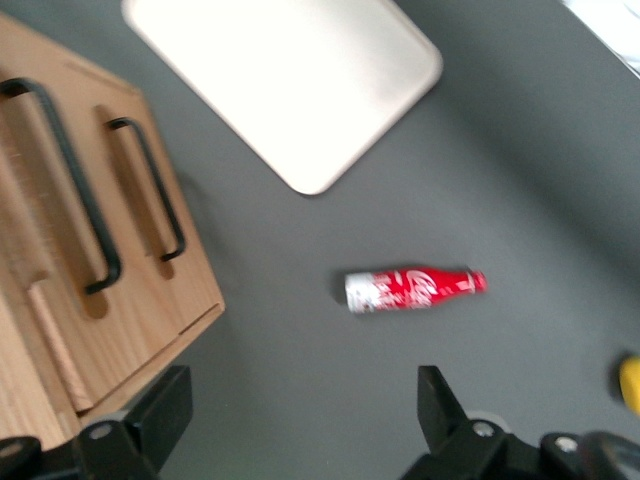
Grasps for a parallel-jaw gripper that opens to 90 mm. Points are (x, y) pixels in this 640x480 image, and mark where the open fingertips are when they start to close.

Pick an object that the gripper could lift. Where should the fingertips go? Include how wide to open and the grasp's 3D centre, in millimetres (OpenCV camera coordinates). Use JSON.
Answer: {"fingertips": [[412, 261], [415, 308]], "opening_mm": 68, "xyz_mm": [127, 64, 549]}

